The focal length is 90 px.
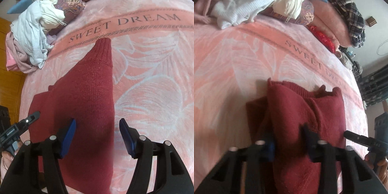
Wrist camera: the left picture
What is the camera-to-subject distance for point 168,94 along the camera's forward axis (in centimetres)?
11.6

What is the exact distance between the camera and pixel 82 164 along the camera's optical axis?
10.7 cm

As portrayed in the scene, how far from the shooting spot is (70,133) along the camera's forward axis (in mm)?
97

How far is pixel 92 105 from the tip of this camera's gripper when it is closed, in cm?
2.7

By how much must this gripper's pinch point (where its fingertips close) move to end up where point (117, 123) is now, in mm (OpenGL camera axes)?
(34, -10, -27)

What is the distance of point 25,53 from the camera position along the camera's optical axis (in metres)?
0.40

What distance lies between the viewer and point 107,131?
0.12m

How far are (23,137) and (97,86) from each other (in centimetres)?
68.8

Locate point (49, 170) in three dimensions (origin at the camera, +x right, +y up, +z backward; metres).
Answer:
(-0.032, -0.049, -0.040)

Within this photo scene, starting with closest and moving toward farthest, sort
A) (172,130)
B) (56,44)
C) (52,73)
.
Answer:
1. (172,130)
2. (52,73)
3. (56,44)

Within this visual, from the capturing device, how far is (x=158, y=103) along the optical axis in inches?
4.88

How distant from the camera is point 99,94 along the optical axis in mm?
131

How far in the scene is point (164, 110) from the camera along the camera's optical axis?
0.12 metres

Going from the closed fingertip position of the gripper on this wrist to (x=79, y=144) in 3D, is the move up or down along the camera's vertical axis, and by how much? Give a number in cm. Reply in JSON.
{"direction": "down", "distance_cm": 2.9}

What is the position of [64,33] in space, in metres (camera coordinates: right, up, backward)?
(-0.180, 0.349, -0.392)

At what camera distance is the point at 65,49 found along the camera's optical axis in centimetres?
31.6

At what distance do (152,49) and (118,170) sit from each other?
0.818 ft

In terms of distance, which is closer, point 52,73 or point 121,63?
point 121,63

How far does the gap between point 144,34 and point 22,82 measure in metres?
2.08

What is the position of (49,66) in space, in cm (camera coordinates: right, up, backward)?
(-21.4, 14.0, -36.4)

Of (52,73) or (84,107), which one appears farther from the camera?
(52,73)

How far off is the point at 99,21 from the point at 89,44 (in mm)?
128

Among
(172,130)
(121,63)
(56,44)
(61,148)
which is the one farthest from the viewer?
(56,44)

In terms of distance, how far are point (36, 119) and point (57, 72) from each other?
190 millimetres

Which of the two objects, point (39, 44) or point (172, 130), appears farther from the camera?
point (39, 44)

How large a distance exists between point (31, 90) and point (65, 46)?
0.34 metres

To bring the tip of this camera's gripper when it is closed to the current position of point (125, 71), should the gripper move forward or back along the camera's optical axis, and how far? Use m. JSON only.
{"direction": "forward", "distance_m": 0.038}
